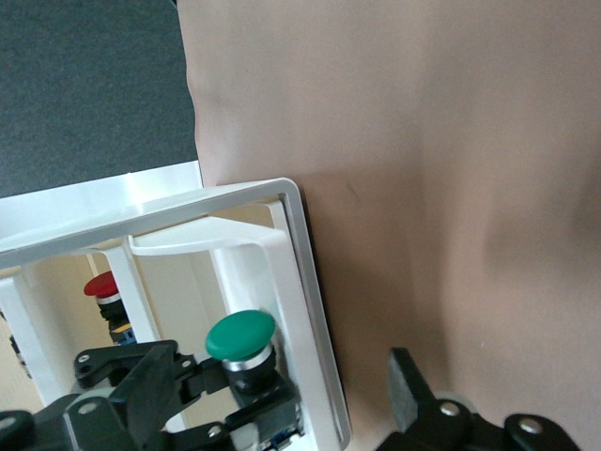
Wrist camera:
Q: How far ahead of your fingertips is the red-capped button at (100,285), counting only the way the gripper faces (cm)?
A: 13.5
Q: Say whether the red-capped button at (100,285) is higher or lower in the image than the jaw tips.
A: higher
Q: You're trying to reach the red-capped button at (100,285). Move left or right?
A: left
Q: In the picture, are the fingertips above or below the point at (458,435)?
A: above
